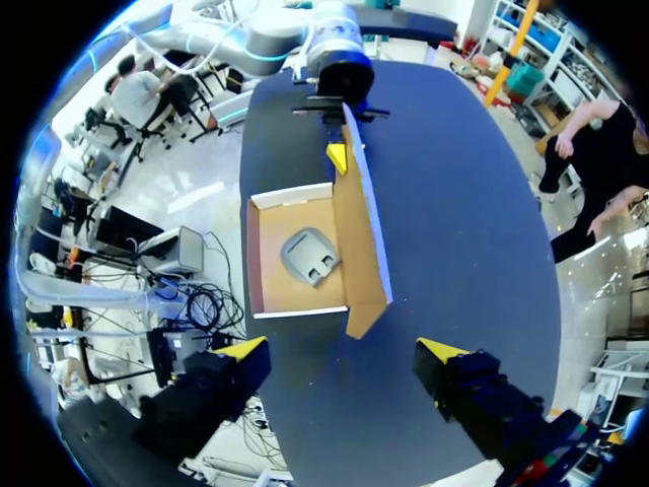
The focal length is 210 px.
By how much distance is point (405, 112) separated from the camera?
1.336 feet

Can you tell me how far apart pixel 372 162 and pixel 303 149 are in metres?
0.14

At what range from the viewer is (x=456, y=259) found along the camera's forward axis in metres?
0.34

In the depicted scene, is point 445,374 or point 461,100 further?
point 461,100

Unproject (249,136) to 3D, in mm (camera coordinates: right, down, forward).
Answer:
(-213, -295, 414)

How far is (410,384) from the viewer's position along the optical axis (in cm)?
29.9

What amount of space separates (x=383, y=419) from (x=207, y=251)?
1.20m

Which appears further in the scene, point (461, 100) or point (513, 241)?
point (461, 100)

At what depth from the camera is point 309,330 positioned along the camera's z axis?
32.5 cm

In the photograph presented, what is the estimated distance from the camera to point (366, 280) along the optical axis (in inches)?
7.97

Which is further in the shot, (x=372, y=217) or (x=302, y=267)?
(x=302, y=267)

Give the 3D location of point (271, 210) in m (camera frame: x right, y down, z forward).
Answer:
(-0.123, -0.090, 0.366)

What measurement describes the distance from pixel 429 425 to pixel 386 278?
0.34 meters

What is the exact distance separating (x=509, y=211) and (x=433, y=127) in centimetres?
26.2

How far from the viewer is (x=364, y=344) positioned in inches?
12.46

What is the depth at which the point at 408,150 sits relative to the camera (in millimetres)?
382

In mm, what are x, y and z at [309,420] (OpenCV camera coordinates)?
(-51, 283, 293)

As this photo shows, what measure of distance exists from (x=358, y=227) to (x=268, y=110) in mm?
466

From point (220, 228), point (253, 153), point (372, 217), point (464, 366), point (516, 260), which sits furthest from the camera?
point (220, 228)

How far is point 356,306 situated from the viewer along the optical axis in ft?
0.83

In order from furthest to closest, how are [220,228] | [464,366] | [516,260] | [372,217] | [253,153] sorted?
[220,228] → [253,153] → [516,260] → [372,217] → [464,366]

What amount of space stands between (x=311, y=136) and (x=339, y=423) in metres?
0.56

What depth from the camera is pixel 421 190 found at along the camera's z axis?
14.28 inches
